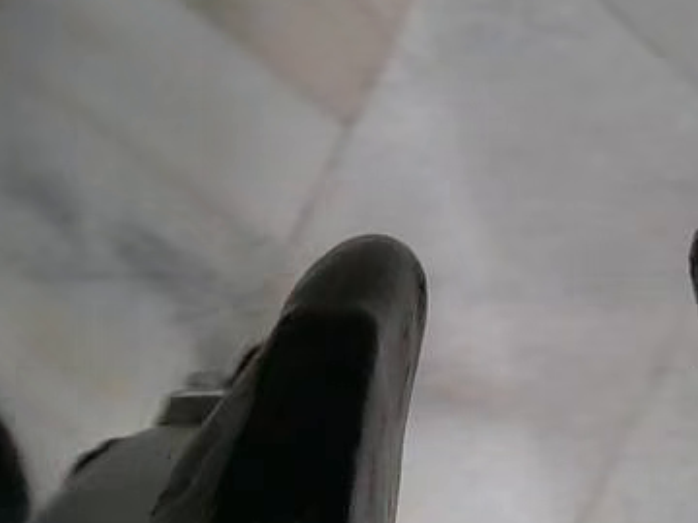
The camera sees the marble floor located at (607, 61) at a depth of 0.61 m.
The camera sees the point at (584, 184) at a depth of 0.61 m.
The camera sees the point at (278, 345) at a depth of 0.07 m.
The camera sees the point at (392, 115) at a depth of 0.62 m.
The camera sees the point at (644, 204) at a depth of 0.60 m.
The camera sees the point at (361, 153) at a depth of 0.62 m.
